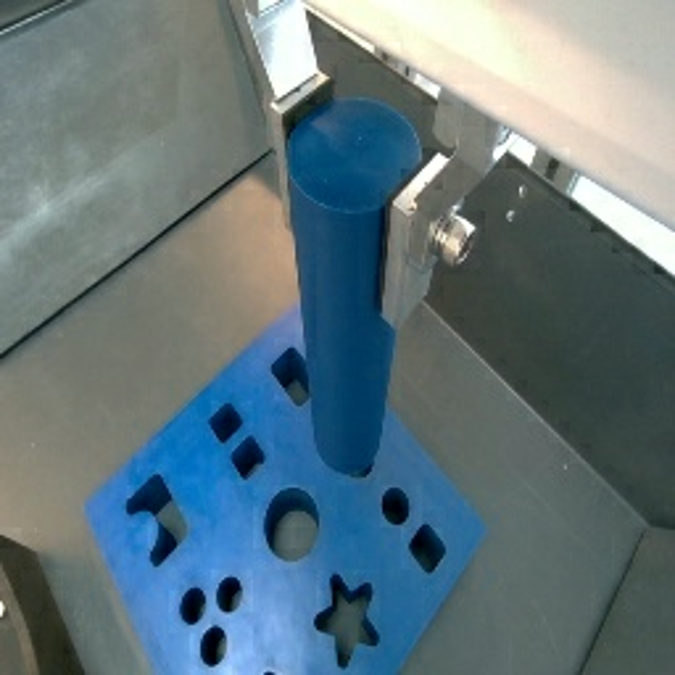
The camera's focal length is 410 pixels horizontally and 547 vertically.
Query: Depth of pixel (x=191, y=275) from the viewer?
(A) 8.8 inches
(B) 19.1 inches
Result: B
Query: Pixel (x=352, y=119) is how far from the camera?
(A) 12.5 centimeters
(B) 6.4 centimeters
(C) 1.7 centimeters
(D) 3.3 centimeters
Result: A
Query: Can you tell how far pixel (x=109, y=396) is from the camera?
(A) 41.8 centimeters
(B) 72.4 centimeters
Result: A
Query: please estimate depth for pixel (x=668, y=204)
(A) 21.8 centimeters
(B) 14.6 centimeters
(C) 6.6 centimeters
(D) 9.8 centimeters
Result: C
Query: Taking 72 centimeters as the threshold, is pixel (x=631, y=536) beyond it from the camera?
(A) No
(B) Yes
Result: A
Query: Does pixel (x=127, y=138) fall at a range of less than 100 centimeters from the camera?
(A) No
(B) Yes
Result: B
